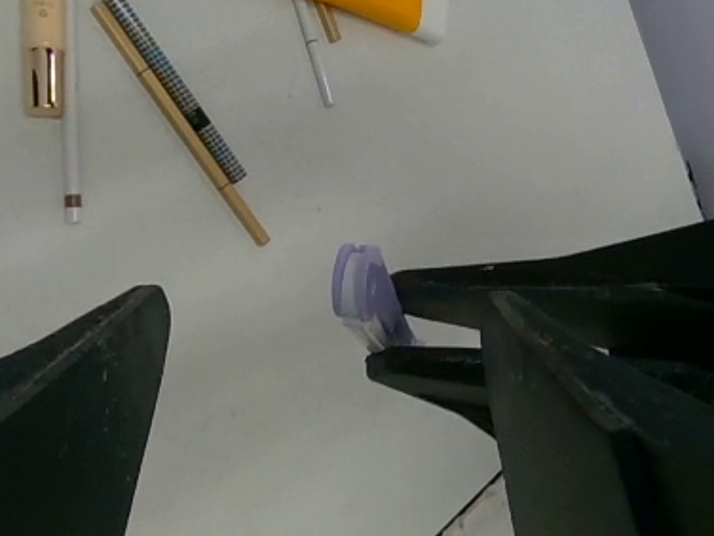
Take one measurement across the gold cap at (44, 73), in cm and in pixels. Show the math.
Real span ~ 3.2 cm
Edges: (44, 48), (44, 116)
Span in pixels = 116 - 48 = 68 px
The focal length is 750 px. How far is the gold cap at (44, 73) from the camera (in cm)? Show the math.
Depth = focal length * real span / span in pixels = 750 * 3.2 / 68 = 35.3 cm
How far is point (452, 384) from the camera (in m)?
0.160
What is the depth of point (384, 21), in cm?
47.4
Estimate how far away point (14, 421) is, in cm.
8.3
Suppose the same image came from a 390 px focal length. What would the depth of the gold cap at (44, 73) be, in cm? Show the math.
Depth = focal length * real span / span in pixels = 390 * 3.2 / 68 = 18.4 cm
